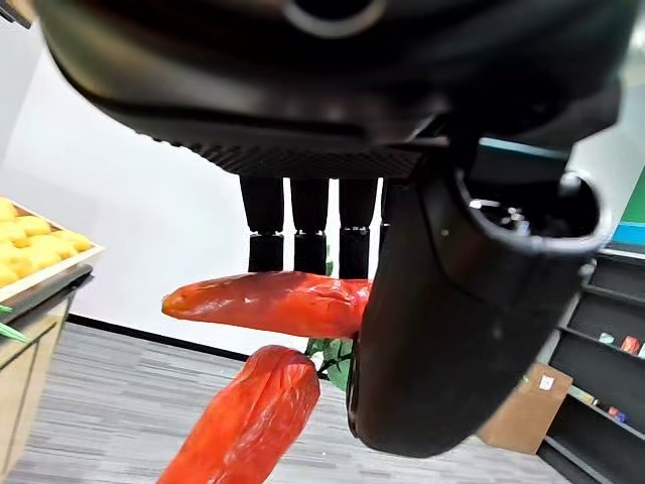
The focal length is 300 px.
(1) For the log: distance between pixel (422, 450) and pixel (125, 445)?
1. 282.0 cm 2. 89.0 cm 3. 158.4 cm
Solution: 3
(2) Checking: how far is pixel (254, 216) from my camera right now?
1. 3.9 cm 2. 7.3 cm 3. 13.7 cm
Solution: 3
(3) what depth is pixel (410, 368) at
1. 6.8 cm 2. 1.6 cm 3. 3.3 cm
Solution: 1
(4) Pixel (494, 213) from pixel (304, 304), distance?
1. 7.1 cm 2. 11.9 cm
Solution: 1
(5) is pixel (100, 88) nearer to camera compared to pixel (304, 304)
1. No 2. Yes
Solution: 2
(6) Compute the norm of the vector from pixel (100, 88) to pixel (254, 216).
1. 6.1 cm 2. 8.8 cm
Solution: 2
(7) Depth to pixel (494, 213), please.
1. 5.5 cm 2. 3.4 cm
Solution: 1
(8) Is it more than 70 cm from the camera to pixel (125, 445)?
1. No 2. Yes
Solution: 2
